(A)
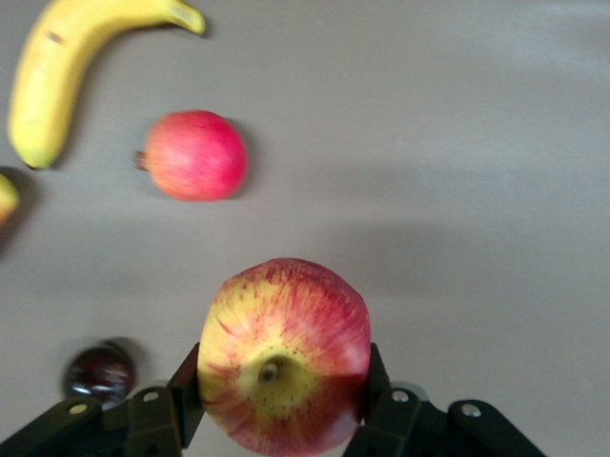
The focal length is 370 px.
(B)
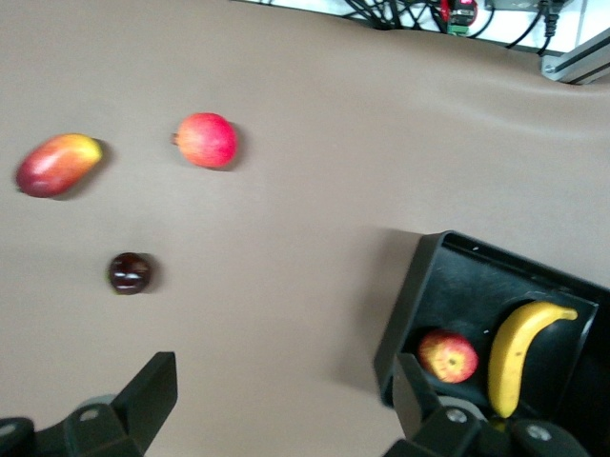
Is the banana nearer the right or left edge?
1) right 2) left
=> 1
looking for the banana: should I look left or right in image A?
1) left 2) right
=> 1
